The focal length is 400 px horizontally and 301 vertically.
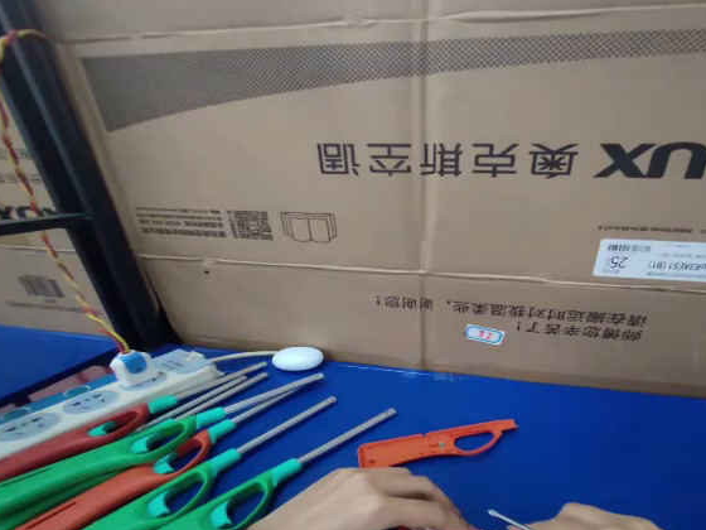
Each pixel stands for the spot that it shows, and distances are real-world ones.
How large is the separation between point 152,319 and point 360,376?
304 millimetres

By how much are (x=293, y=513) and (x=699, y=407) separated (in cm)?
42.4

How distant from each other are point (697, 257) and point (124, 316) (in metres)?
0.655

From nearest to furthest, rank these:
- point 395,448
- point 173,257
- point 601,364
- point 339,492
point 339,492 < point 395,448 < point 601,364 < point 173,257

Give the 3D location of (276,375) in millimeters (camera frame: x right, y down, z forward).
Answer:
(-87, 180, 505)

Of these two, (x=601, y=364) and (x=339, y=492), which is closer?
(x=339, y=492)

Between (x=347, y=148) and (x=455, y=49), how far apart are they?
13.4 cm

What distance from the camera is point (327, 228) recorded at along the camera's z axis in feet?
1.459

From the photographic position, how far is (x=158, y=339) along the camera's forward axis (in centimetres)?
61.0

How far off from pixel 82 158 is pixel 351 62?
320 millimetres

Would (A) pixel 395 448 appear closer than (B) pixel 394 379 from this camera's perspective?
Yes

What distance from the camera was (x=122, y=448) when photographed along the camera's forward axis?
1.179 ft

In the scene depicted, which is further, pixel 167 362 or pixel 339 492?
pixel 167 362

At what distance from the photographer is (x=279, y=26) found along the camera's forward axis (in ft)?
1.282

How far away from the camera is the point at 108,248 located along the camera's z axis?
55.4 centimetres

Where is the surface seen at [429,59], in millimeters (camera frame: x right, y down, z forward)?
(66, -215, 348)

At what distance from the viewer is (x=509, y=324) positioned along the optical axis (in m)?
0.411

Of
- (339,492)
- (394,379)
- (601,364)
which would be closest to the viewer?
(339,492)

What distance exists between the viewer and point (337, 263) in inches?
17.98

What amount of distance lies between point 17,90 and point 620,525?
0.668 meters

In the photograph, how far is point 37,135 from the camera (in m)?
0.507

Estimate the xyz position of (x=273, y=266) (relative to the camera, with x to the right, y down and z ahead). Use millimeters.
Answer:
(-83, 6, 494)

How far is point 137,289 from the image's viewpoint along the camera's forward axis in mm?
585
